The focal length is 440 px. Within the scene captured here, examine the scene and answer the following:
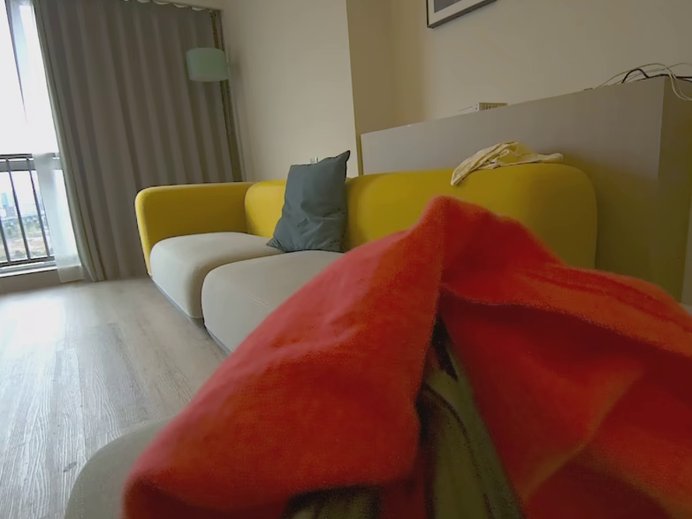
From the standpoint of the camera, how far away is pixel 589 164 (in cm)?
116.7

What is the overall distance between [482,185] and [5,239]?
10.814 ft

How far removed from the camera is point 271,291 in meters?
1.25

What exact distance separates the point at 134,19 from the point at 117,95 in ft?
1.82

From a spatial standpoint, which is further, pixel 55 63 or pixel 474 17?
pixel 55 63

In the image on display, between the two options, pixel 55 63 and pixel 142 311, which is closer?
pixel 142 311

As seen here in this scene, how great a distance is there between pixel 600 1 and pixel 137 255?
3.27 meters

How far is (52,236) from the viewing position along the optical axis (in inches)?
127.78

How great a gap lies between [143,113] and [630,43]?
3.14 m

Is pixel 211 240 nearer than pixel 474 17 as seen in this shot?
No

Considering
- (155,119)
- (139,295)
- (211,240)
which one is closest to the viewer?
(211,240)

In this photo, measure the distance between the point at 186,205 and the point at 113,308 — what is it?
70.9 cm

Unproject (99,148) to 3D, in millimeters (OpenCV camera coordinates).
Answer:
(-1696, -769, 3213)

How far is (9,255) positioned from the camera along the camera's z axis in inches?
125.49

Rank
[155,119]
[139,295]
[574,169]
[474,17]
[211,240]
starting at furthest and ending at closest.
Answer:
[155,119], [139,295], [211,240], [474,17], [574,169]

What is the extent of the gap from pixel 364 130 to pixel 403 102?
0.884ft

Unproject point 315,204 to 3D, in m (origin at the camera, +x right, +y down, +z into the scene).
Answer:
(-0.119, -0.226, 1.827)

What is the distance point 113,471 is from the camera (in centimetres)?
52.6

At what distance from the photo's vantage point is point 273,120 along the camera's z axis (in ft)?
9.80

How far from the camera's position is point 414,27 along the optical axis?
211.7 cm

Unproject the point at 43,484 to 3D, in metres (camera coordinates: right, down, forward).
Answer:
(-0.697, 0.520, 1.100)

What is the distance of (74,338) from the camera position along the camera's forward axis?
6.964ft

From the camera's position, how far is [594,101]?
1.13m
